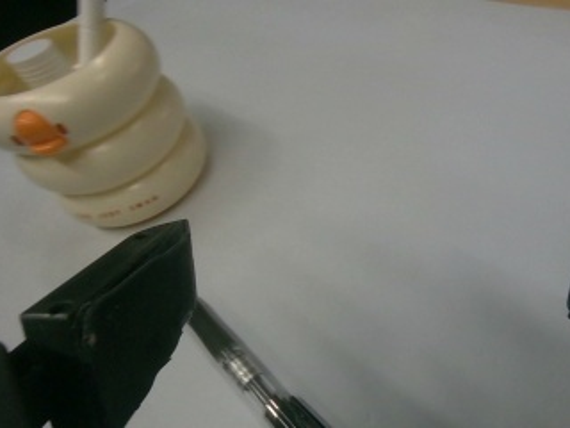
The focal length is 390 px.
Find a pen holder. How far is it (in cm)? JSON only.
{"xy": [98, 131], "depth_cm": 19.9}
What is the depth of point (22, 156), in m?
0.203
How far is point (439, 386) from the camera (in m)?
0.164
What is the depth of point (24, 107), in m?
0.182
